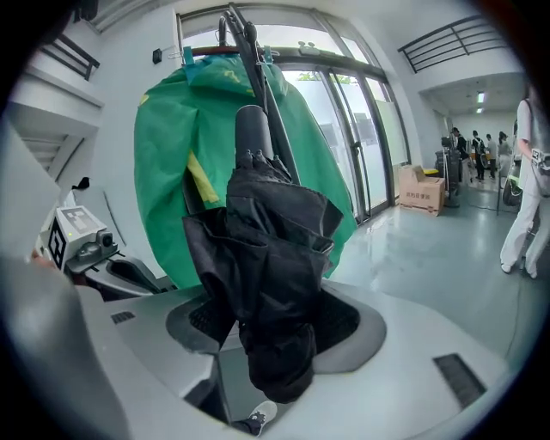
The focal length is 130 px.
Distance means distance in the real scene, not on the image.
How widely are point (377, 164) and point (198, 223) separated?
2532 millimetres

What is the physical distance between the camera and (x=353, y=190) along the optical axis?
1.714m

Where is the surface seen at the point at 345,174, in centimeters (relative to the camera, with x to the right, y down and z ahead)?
(98.6, -60.2, 163.4)

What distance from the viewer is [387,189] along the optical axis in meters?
1.851

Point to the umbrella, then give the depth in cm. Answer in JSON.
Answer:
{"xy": [266, 267], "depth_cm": 6.5}

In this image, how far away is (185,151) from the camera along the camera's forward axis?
0.573ft

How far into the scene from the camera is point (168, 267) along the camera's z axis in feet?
0.654

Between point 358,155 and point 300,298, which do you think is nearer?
point 300,298

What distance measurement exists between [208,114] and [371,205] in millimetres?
2368

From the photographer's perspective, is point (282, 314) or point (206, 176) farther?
point (206, 176)

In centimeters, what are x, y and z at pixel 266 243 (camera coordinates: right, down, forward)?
(-0.5, 1.4, 6.9)

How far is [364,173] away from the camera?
1657mm

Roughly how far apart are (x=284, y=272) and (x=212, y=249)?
4.2 centimetres

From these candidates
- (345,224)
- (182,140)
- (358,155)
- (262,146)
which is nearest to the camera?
(262,146)

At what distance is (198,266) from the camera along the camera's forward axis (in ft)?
0.206

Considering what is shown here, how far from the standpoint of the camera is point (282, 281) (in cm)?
6.8

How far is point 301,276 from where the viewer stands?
0.222 feet

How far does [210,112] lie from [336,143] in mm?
1792
